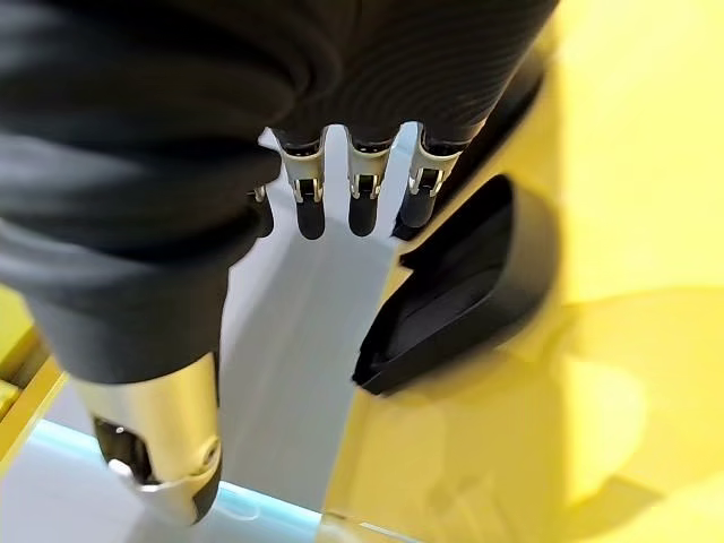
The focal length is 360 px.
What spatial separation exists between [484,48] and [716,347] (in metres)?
0.109

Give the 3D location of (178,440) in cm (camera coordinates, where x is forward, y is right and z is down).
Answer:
(7.5, -3.5, 3.2)

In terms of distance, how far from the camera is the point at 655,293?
12.5cm

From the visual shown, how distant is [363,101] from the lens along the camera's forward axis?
0.248ft

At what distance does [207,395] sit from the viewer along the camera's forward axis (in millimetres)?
74

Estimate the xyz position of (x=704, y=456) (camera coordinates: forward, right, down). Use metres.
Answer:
(0.093, 0.095, 0.044)

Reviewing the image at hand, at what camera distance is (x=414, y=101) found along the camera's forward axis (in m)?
0.077

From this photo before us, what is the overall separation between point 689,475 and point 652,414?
0.019 meters

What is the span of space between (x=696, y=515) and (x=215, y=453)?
0.397 feet

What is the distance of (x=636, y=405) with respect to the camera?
11.3 cm

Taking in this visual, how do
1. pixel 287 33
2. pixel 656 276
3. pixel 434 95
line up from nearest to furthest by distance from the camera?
1. pixel 287 33
2. pixel 434 95
3. pixel 656 276

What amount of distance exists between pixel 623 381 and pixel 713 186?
0.253 ft

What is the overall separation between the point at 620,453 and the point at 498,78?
0.115 metres

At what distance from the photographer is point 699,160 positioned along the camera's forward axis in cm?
13.4

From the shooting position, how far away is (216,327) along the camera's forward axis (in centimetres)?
6.8

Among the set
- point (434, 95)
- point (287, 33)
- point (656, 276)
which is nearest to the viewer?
point (287, 33)

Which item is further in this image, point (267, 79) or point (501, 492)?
point (501, 492)

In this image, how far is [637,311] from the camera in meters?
0.127

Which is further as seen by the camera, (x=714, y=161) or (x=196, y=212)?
(x=714, y=161)

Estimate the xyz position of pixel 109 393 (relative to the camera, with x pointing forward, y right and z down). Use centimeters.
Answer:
(6.5, -4.3, 1.9)

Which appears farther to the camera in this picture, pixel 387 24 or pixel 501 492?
pixel 501 492

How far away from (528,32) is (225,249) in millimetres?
65

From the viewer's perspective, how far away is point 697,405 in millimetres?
99
